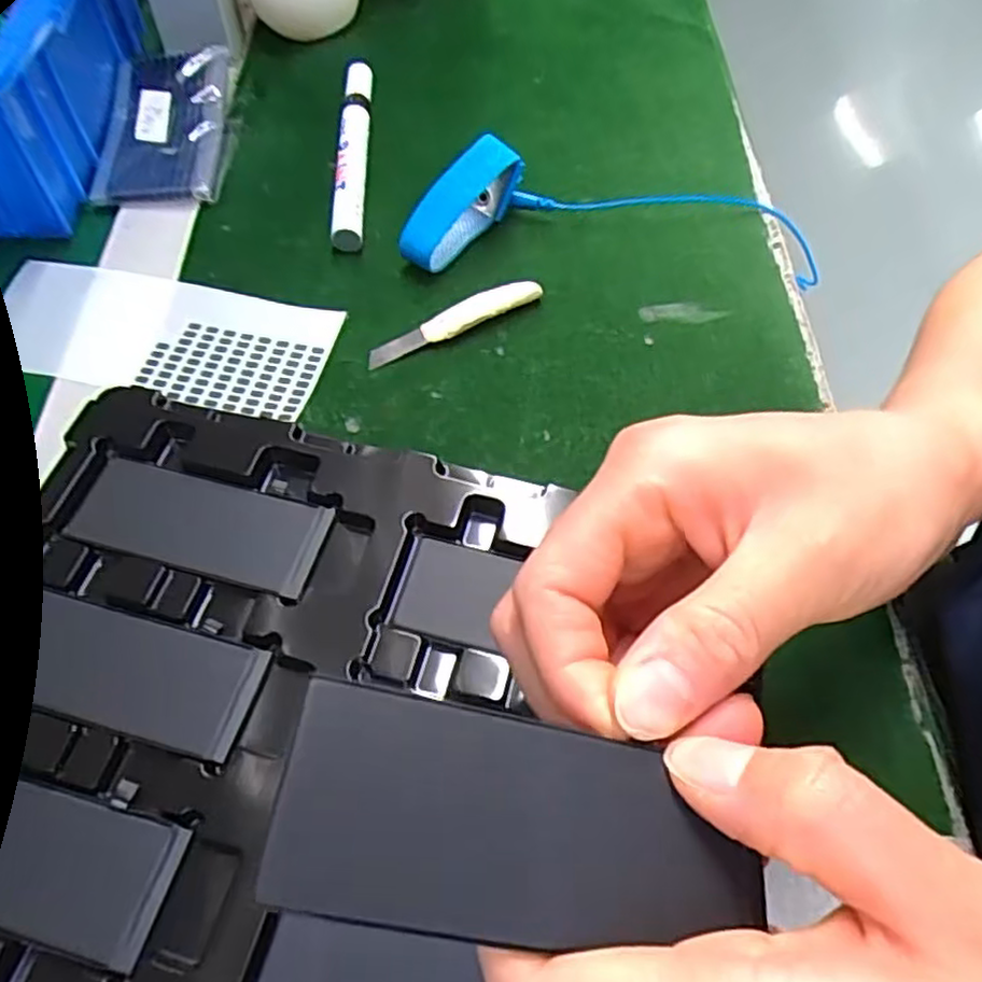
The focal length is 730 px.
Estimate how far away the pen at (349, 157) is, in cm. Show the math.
Edges: (358, 59), (344, 253)
Real span across the view: about 10.3 cm
Span in pixels = sqrt((358 - 344)^2 + (253 - 59)^2) = 195 px
Depth = focal length * real span / span in pixels = 730 * 10.3 / 195 = 38.6 cm
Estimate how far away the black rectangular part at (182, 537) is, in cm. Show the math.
Edges: (86, 494), (316, 556)
Real span across the view: about 9.0 cm
Span in pixels = sqrt((316 - 86)^2 + (556 - 494)^2) = 238 px
Depth = focal length * real span / span in pixels = 730 * 9.0 / 238 = 27.6 cm
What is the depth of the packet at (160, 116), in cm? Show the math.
Edges: (161, 56), (161, 200)
Real span across the view: about 7.7 cm
Span in pixels = 200 - 56 = 144 px
Depth = focal length * real span / span in pixels = 730 * 7.7 / 144 = 39.0 cm
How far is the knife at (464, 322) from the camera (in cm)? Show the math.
Edges: (368, 360), (538, 283)
Real span across the view: about 8.5 cm
Span in pixels = sqrt((538 - 368)^2 + (360 - 283)^2) = 187 px
Depth = focal length * real span / span in pixels = 730 * 8.5 / 187 = 33.2 cm
